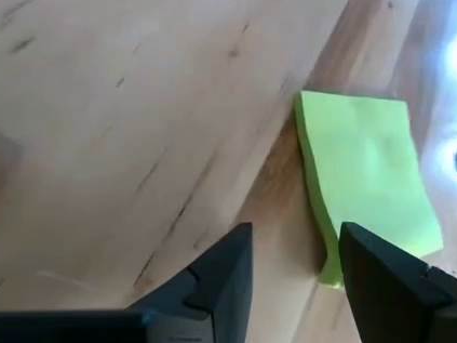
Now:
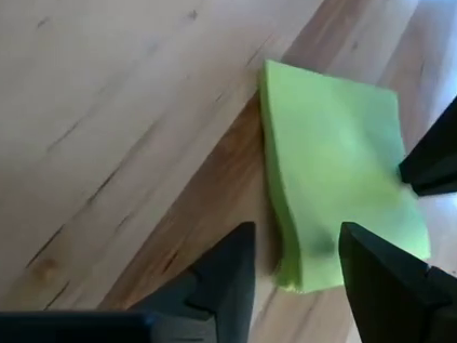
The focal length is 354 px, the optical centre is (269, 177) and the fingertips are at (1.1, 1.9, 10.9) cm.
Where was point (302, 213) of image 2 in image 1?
[338, 217]
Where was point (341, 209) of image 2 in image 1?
[368, 211]
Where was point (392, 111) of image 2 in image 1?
[403, 118]
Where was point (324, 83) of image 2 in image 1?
[345, 102]
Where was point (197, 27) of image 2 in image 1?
[237, 64]
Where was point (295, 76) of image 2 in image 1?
[323, 99]
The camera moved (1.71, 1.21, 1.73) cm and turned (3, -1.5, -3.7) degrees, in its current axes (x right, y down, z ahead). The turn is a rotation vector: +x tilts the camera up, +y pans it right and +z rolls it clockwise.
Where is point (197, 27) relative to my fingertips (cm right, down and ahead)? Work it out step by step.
Match in image 1: (237, 64)
Lens distortion: small
With the camera's turn undone = (237, 64) rotated by (-3, 1.5, 3.7) degrees = (253, 83)
Shift in x = 253 - 197 = 56 px
Pixels from centre = 253 - 269 = -16 px
Depth = (focal length * move right - pixels from centre * move ahead) / shift = (354 * 1.71 - (-16) * 1.73) / 56 = (605.34 - (-27.68)) / 56 = 633.02 / 56 = 11.3 cm
Right of the camera = (x - centre x) * depth / focal length = (197 - 269) * 11.3 / 354 = -2.3 cm
Down from the camera = (y - centre y) * depth / focal length = (27 - 177) * 11.3 / 354 = -4.8 cm
From the fingertips = (right, down, depth) - fingertips = (-2.3, -4.8, 11.3) - (1.1, 1.9, 10.9) = (-3.4, -6.7, 0.4) cm
Between the fingers? no
